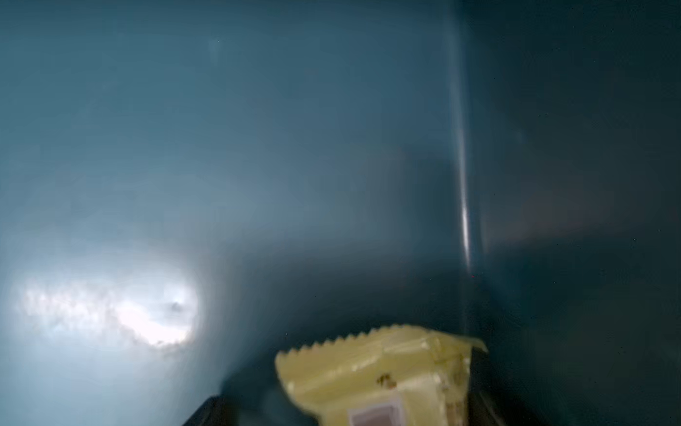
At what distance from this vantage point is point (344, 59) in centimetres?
9.3

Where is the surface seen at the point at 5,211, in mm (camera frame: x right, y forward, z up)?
(-85, 87, 0)

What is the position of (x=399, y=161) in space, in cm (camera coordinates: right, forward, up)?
(1.7, 9.5, 1.4)

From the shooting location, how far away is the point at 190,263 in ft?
0.301

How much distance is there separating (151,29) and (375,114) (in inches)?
2.42

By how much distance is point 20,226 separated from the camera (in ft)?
0.286

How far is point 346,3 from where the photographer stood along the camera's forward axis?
9.2cm

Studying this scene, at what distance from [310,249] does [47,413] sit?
81 millimetres

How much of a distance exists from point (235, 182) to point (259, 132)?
0.014 metres

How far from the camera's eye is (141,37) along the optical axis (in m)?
0.089

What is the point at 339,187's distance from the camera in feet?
0.306

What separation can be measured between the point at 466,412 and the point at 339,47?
0.098 meters

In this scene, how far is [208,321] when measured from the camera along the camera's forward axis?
9.2 centimetres

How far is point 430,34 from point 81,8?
0.091 meters

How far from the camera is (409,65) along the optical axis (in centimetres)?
9.5

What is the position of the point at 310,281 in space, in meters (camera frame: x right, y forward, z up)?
(-0.009, 0.093, -0.018)

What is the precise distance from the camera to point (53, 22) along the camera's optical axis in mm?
86

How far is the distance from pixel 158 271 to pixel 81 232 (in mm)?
22
